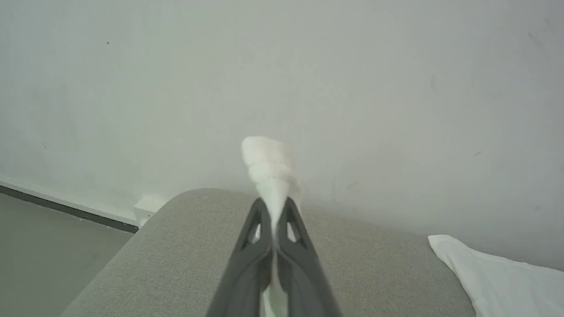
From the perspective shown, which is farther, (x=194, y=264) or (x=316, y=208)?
(x=316, y=208)

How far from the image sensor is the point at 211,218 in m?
0.478

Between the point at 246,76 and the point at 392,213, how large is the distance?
42.2cm

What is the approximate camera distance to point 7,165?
0.925 meters

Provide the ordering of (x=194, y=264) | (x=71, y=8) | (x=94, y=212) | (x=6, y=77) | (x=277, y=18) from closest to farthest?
1. (x=194, y=264)
2. (x=277, y=18)
3. (x=71, y=8)
4. (x=6, y=77)
5. (x=94, y=212)

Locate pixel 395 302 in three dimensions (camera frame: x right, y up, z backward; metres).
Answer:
(0.147, -0.188, -0.364)

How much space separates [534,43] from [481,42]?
7.2cm

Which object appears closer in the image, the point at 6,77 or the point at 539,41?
the point at 539,41

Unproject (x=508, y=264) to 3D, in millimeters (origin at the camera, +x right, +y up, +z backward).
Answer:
(372, -174, -451)

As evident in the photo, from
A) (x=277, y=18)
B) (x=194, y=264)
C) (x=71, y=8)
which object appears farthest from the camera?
(x=71, y=8)

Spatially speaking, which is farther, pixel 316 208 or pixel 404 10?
pixel 316 208

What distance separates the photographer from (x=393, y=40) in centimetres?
45.5

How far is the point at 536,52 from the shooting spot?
1.341ft

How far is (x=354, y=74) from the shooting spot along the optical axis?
49.7cm

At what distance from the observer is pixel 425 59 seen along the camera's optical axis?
1.493 ft

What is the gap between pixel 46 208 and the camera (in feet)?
3.194

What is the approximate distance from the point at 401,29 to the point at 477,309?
415 millimetres

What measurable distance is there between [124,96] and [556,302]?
2.872 ft

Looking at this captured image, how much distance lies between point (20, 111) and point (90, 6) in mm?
439

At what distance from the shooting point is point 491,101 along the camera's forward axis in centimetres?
45.8

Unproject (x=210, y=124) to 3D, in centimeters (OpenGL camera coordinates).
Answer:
(-15.7, 7.4, -63.1)

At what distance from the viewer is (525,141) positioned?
0.474m

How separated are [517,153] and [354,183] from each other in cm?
29.3
